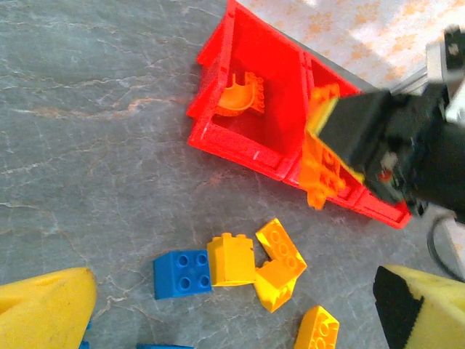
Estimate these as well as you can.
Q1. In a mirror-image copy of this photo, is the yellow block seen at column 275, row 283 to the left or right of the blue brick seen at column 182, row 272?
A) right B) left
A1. B

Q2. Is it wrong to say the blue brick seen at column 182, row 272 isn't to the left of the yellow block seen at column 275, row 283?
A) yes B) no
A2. A

